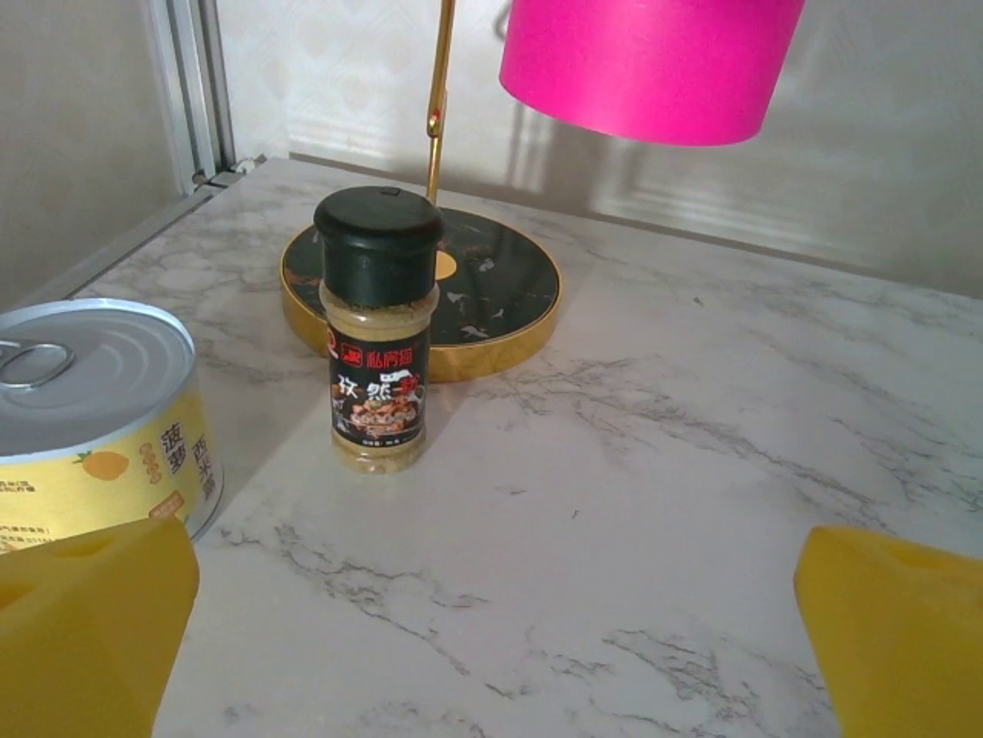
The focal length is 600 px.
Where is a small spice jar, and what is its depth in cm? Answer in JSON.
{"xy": [380, 234], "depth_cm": 17.9}
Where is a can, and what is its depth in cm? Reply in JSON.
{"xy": [108, 445], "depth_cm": 16.2}
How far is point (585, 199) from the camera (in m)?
0.472
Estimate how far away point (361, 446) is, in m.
0.233
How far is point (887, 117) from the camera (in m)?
0.399
